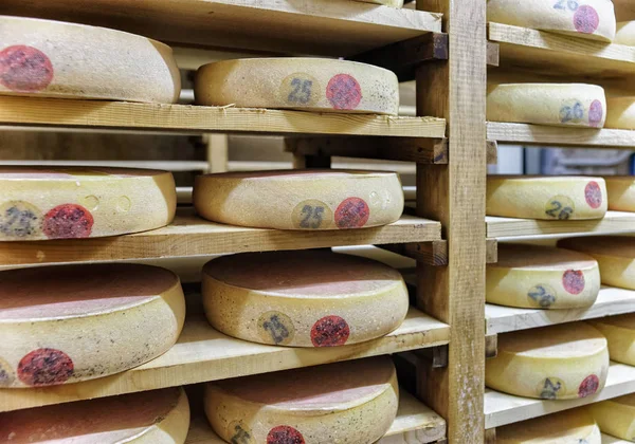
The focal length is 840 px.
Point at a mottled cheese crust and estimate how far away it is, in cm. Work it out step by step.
Location: (301, 199)
Endpoints: (193, 199), (402, 199)
Size in pixels = 402 - 193 = 209 px
Physical size ≈ 29.9 cm
Depth = focal length · physical size / size in pixels = 840 · 29.9 / 209 = 120.2 cm
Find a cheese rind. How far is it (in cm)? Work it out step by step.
Location: (304, 298)
Endpoints: (202, 294), (407, 302)
Size in pixels = √((407 - 202)² + (302 - 294)²) = 205 px
Physical size ≈ 30.0 cm
Depth = focal length · physical size / size in pixels = 840 · 30.0 / 205 = 122.9 cm
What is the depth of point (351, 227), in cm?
121.5
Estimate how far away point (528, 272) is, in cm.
141.7
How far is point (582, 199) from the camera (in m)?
1.402
